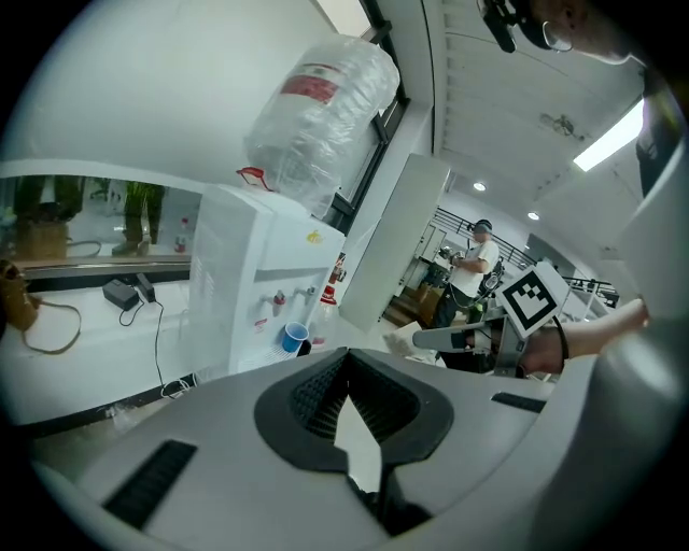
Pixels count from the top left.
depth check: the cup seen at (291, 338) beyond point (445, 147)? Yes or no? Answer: no
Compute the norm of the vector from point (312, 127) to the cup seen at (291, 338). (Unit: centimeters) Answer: approx. 53 centimeters
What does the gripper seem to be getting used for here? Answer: It looks like someone is using hand-held grippers near a water dispenser, perhaps to fill or pick up a cup.
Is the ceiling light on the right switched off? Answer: No, the ceiling light is glowing brightly.
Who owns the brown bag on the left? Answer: Can't tell from the photo.
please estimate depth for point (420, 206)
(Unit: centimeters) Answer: approx. 139 centimeters
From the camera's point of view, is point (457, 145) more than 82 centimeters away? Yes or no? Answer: yes
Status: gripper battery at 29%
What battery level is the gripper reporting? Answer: 29%
